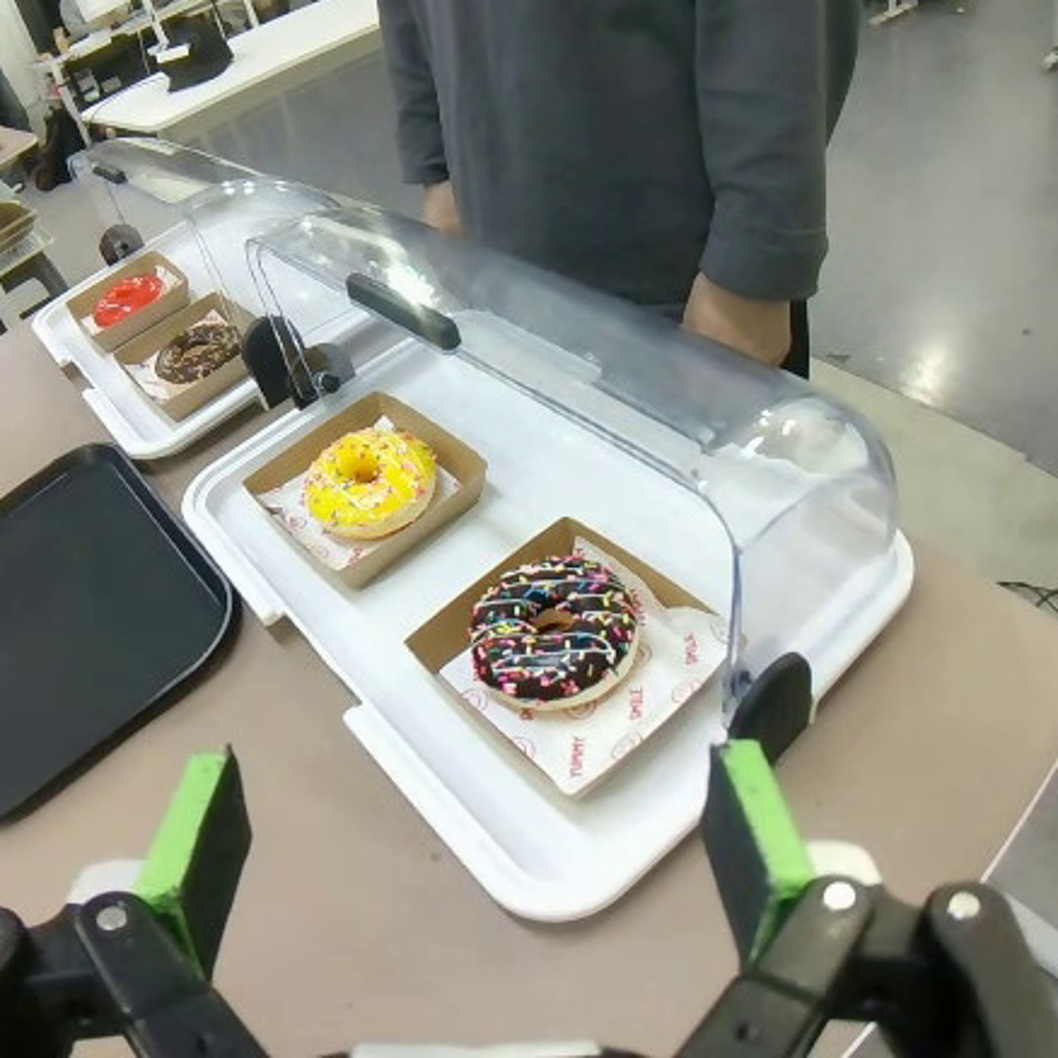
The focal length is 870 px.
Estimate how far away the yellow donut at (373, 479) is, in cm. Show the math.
Real span ≈ 9.1 cm
Edges: (307, 485), (436, 485)
Span in the image = 436 - 307 = 129 px
Depth = focal length × real span / span in the image = 870 × 9.1 / 129 = 61.4 cm
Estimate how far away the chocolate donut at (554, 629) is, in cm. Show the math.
Real span ≈ 8.8 cm
Edges: (472, 631), (636, 631)
Span in the image = 636 - 472 = 164 px
Depth = focal length × real span / span in the image = 870 × 8.8 / 164 = 46.7 cm
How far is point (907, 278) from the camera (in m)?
1.926
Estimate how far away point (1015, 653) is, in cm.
40.1
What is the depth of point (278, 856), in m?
0.446
